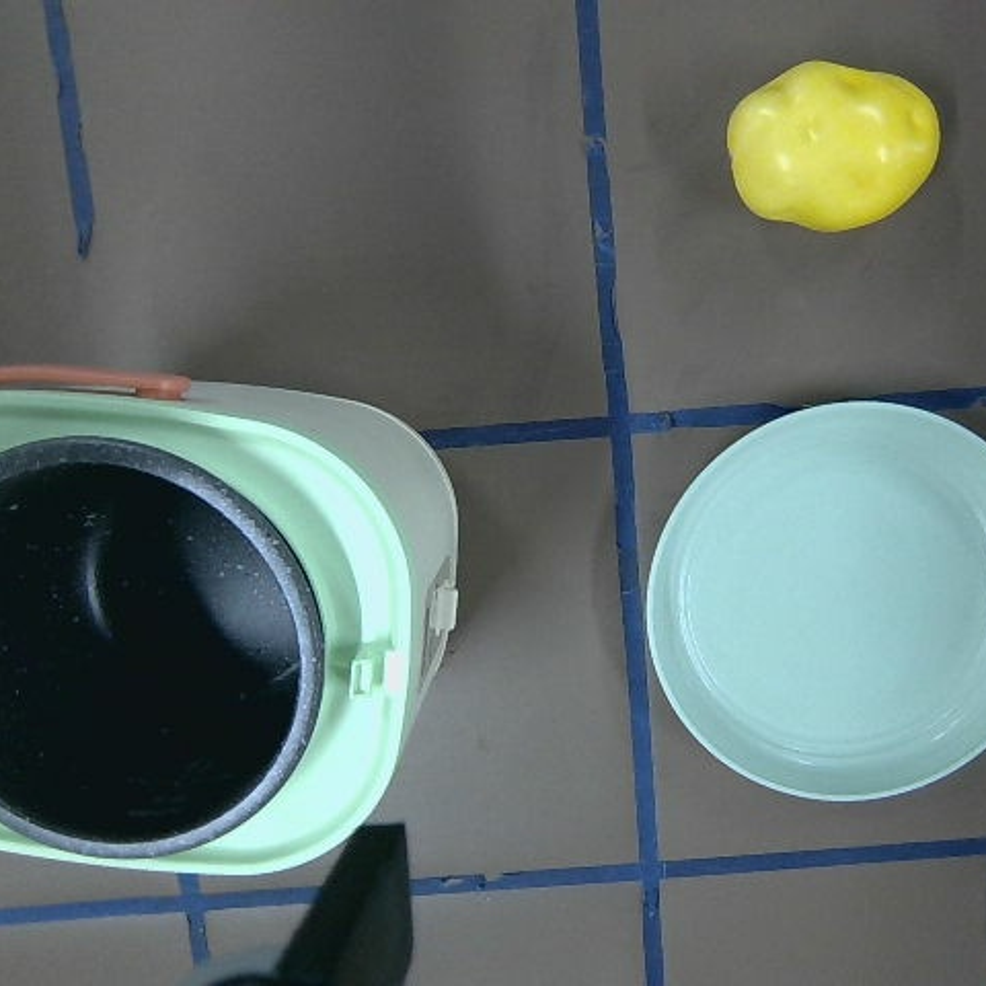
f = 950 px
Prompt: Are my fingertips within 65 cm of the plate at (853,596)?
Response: yes

